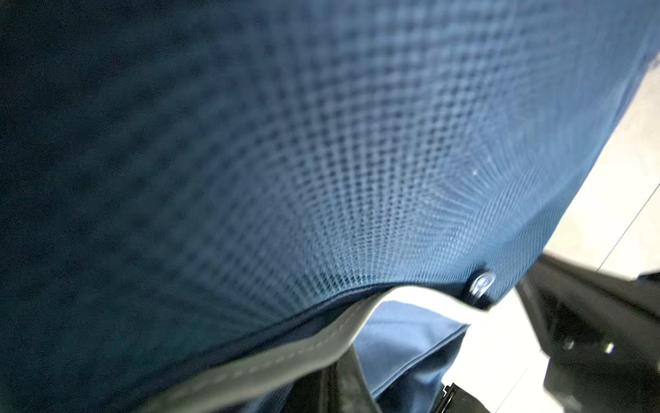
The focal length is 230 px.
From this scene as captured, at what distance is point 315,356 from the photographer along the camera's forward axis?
0.072 meters

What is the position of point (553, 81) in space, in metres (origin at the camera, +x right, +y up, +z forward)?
(0.052, 0.026, 0.054)

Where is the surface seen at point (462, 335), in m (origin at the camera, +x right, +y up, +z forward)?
(0.087, -0.082, 0.150)

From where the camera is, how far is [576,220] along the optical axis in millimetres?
511

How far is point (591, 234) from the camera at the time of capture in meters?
0.496

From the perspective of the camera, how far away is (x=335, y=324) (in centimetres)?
8.2

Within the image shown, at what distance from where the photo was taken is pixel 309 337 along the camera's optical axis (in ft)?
0.257

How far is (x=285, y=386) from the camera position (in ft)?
0.238

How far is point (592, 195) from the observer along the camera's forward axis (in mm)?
496

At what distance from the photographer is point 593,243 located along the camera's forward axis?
493 millimetres

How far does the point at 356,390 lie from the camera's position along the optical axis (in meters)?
0.063
